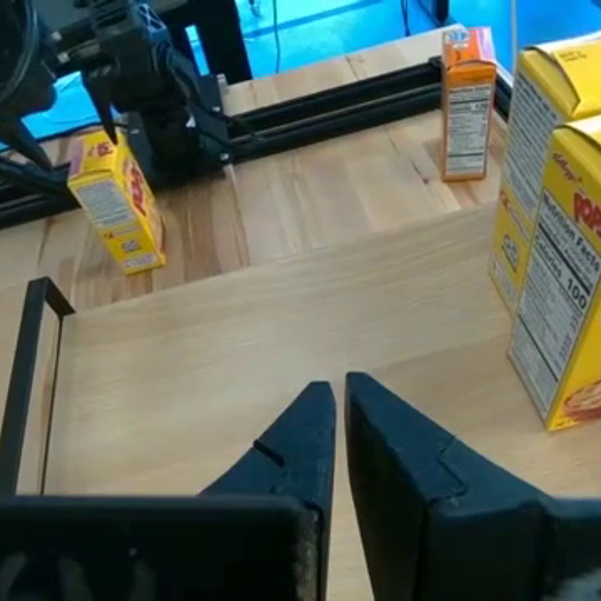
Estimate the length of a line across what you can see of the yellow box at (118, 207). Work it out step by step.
True size ≈ 14.1 cm
Opposite edges: (83, 134), (149, 269)
Apparent size = sqrt((149 - 83)^2 + (269 - 134)^2) = 150 px
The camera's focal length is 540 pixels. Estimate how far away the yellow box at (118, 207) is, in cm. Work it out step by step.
Distance = focal length * true size / apparent size = 540 * 14.1 / 150 = 50.8 cm
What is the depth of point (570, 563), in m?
0.04
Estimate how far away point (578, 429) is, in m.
0.23
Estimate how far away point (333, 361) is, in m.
0.27
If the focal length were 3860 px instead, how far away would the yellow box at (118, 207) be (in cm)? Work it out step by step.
Distance = focal length * true size / apparent size = 3860 * 14.1 / 150 = 362.8 cm
